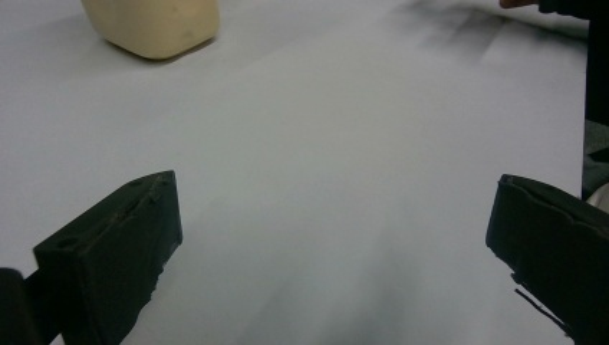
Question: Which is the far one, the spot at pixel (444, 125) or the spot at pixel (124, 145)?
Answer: the spot at pixel (444, 125)

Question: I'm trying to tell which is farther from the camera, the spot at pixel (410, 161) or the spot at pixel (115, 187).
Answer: the spot at pixel (410, 161)

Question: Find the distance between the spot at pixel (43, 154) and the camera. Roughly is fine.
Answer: approx. 18 cm

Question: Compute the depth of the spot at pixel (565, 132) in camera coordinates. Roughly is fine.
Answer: approx. 24 cm

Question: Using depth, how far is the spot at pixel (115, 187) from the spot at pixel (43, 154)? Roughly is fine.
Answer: approx. 5 cm

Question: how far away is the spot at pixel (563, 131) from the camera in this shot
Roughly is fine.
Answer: approx. 24 cm

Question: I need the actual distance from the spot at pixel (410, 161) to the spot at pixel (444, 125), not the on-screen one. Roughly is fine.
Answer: approx. 5 cm

